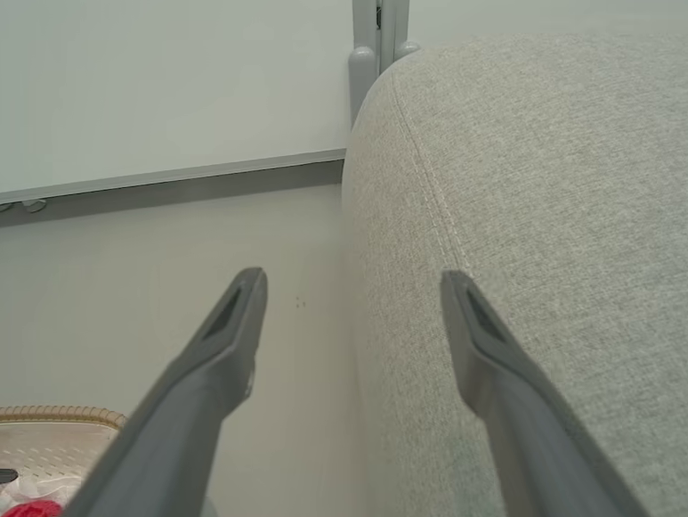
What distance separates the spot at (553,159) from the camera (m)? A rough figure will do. About 0.20 meters
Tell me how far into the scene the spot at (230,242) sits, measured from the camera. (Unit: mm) About 679 millimeters
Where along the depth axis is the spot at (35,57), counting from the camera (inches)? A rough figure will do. About 21 inches
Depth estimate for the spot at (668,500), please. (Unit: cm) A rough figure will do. About 11 centimeters
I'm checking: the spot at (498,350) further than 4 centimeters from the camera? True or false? True
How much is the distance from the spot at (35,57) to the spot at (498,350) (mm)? About 693 millimeters
